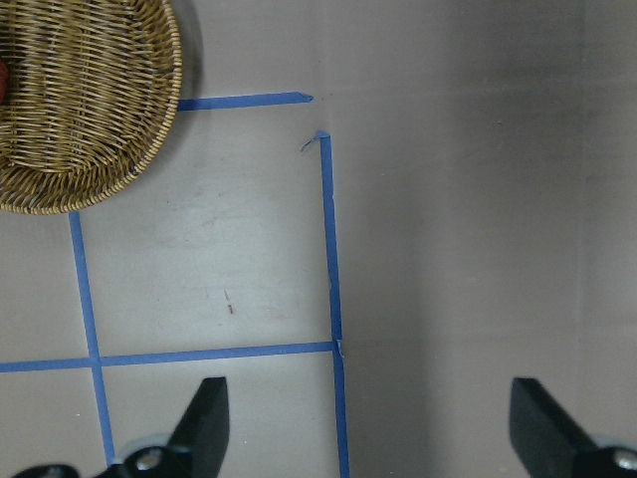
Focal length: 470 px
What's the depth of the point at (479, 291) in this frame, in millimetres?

452 millimetres.

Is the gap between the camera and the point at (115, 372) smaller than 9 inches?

No.

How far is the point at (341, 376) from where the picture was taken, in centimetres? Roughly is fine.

47 centimetres.

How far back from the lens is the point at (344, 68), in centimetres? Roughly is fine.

41 centimetres.

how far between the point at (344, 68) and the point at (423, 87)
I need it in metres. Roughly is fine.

0.07 metres.

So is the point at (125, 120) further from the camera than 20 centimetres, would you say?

Yes.

